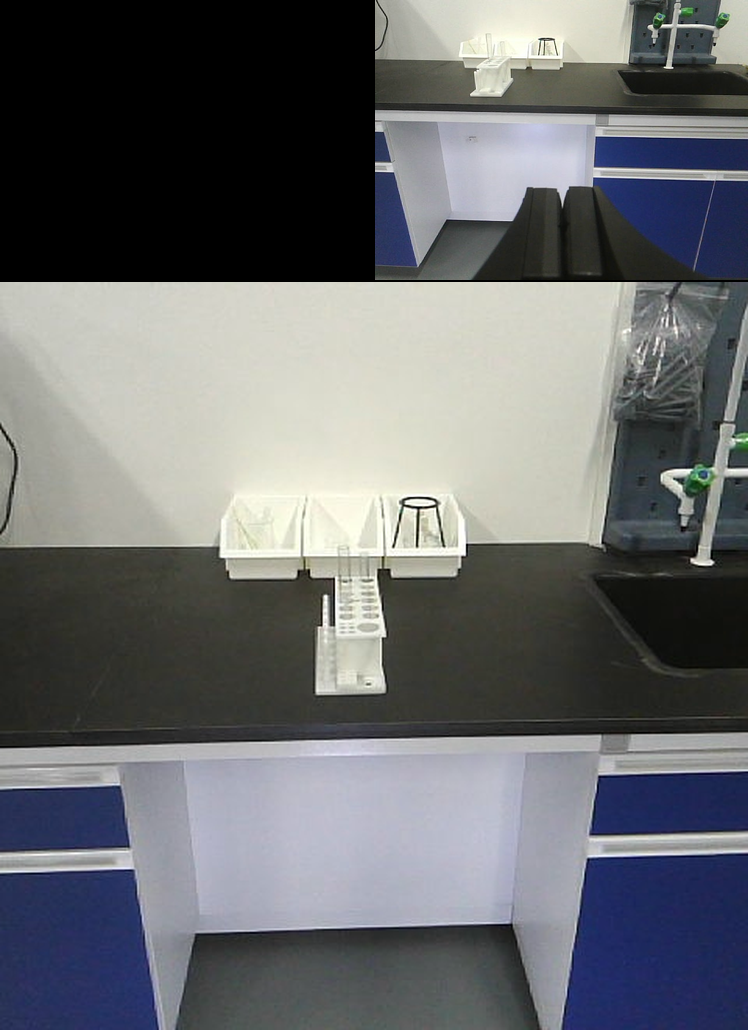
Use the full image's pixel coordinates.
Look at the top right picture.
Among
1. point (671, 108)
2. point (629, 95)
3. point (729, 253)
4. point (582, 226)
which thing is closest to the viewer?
point (582, 226)

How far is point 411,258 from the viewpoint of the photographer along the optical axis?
1155mm

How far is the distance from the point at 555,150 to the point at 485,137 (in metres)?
0.32

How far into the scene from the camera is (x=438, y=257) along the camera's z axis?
4.269 feet

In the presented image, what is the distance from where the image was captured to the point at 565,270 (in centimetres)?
7.4

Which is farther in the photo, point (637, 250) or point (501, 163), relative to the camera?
point (501, 163)

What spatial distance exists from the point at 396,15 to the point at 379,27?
4.71 inches

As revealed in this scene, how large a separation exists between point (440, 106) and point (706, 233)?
0.99 m

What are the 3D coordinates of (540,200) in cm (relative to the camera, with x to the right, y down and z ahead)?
(-0.7, 2.5, 10.2)

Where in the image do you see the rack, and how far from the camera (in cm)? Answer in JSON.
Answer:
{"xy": [491, 75], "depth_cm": 94.2}

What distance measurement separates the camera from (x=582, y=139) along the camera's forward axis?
1.31 m

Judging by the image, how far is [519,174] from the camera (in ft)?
4.57

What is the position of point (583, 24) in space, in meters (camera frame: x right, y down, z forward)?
(0.112, -0.545, 1.480)

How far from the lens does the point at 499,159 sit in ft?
4.47

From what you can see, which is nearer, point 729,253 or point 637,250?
point 637,250

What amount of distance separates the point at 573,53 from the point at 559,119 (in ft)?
2.52

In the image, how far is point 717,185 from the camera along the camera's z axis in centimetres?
95.2

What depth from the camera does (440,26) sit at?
1509mm
